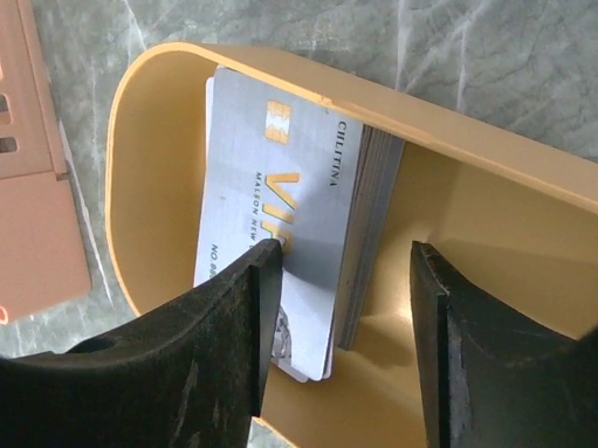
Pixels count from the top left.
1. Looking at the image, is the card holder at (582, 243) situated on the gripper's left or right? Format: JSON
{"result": "right"}
